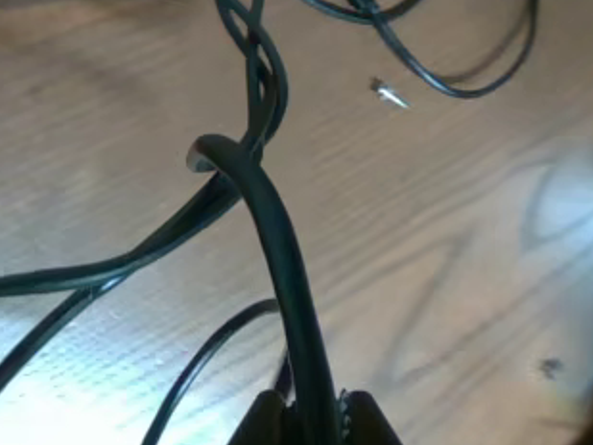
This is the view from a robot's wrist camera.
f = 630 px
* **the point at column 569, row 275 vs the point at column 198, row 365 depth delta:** 5.6 in
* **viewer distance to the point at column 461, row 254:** 14.5 in
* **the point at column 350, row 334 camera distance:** 12.9 in
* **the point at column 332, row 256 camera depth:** 12.5 in
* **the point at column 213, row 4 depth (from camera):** 10.8 in
